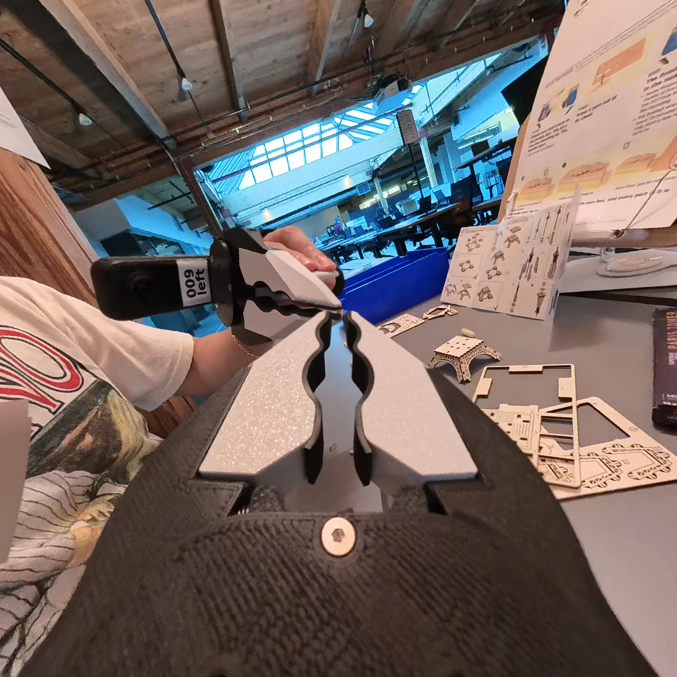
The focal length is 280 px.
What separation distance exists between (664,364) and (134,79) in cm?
507.9

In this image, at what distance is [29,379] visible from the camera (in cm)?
26.8

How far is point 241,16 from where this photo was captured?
3.108 m

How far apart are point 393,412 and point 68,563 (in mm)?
321

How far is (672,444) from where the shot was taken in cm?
20.5

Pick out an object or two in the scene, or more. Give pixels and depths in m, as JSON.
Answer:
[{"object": "blue bin", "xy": [395, 285], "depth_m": 0.676}, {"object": "dark box", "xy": [665, 370], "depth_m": 0.243}, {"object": "folded instruction leaflet", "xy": [505, 267], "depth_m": 0.493}, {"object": "grey table", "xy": [604, 549], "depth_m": 0.169}]

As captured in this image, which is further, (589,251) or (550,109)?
(589,251)

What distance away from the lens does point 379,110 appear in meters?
4.956

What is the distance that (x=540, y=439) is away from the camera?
0.245 m

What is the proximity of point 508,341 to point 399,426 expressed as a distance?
0.405 m

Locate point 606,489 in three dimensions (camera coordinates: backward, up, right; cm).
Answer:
(-19.3, -10.3, 18.2)

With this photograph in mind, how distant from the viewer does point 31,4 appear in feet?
7.334

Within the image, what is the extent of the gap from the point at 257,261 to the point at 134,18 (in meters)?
4.278

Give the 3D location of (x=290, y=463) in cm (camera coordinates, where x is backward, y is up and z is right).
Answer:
(-6.8, -3.0, -1.2)

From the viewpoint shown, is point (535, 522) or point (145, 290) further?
point (145, 290)

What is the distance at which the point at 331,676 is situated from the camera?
0.037 metres

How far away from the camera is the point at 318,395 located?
47.9 centimetres

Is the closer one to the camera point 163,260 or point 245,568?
point 245,568
